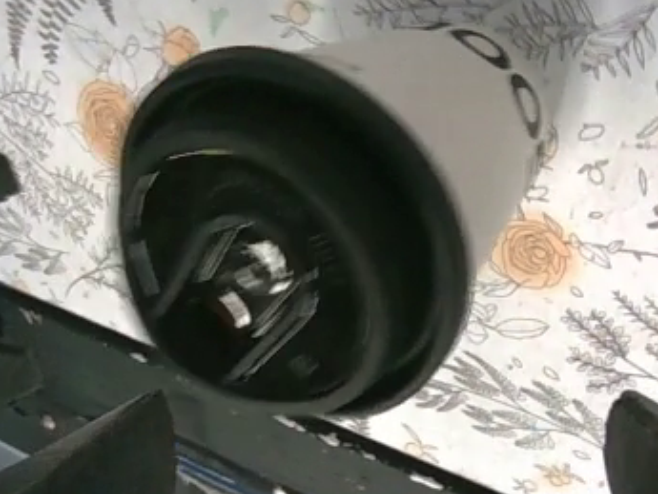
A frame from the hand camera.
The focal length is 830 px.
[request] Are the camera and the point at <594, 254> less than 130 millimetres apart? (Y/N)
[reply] N
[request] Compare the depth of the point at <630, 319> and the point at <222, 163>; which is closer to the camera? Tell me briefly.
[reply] The point at <222, 163>, it seems.
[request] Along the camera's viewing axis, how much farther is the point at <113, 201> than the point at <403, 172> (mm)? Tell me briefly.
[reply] It's 223 millimetres deeper.
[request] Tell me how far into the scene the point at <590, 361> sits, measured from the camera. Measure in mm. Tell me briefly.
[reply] The depth is 287 millimetres.
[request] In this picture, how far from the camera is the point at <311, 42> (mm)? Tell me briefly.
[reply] The point at <311, 42> sits about 294 millimetres away.
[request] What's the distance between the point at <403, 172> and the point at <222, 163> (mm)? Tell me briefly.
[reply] Straight line: 36 millimetres.
